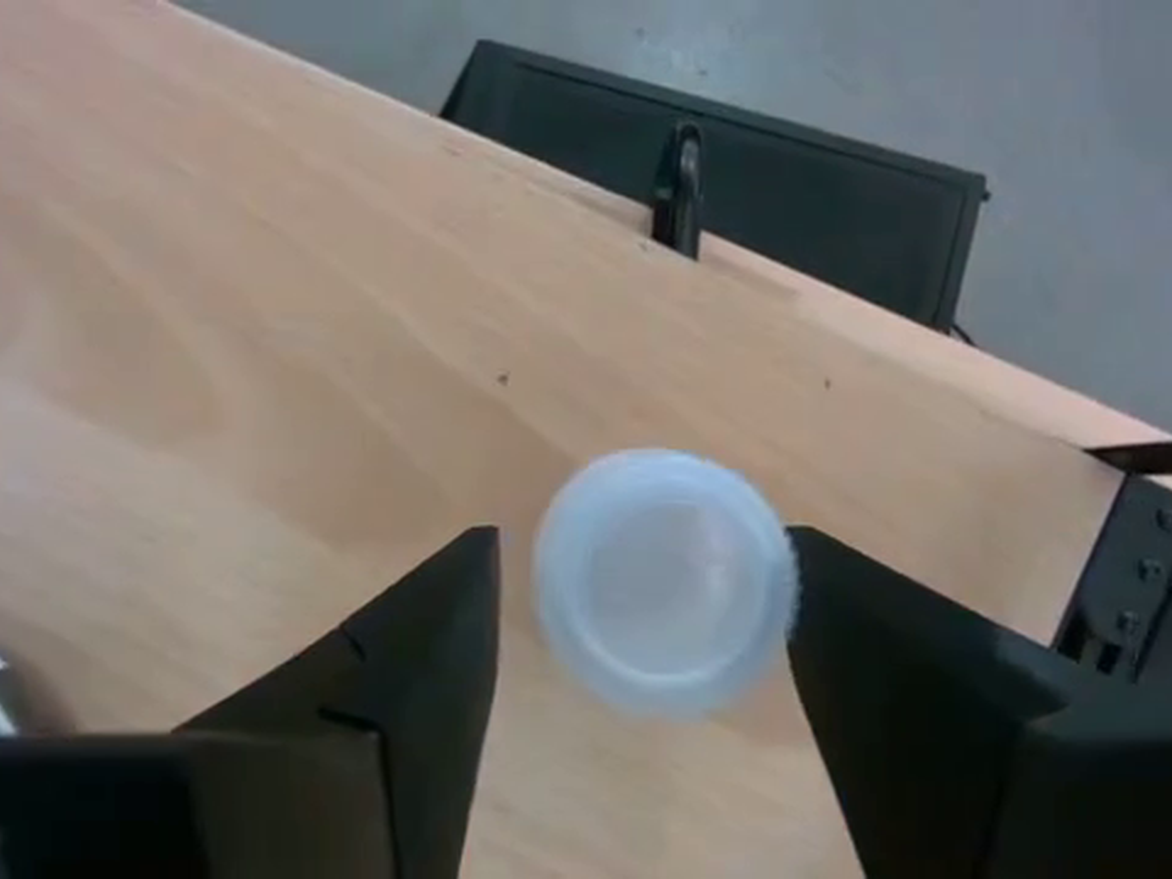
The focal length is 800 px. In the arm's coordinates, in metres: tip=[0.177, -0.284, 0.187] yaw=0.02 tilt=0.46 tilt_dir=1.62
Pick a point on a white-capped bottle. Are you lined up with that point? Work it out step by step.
White-capped bottle: at (662, 579)
Going straight down, the gripper lands at: (661, 575)
Gap right in the image ≈ -0.001 m
Gap up in the image ≈ 0.000 m
Image right, in the arm's axes = (cos(yaw), sin(yaw)) = (cos(0.02), sin(0.02)) = (1.000, 0.020)
Image up, in the arm's axes = (-sin(yaw), cos(yaw)) = (-0.020, 1.000)
Move = gap right × image right + gap up × image up = -0.001 × (1.000, 0.020) + 0.000 × (-0.020, 1.000) = (-0.001, 0.000) m
Goal = tip + move = (0.177, -0.284) + (-0.001, 0.000) = (0.176, -0.284) m
Distance to move = √((-0.001)² + 0.000²) = 0.001 m
Lined up (within 0.02 m)? 0.001 < 0.02, so yes
